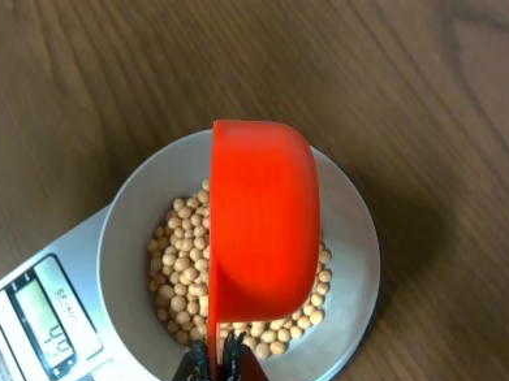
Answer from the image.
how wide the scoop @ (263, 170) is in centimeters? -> 2.5 centimeters
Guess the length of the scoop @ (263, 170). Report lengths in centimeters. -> 4.9 centimeters
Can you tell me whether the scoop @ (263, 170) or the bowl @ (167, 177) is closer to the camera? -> the scoop
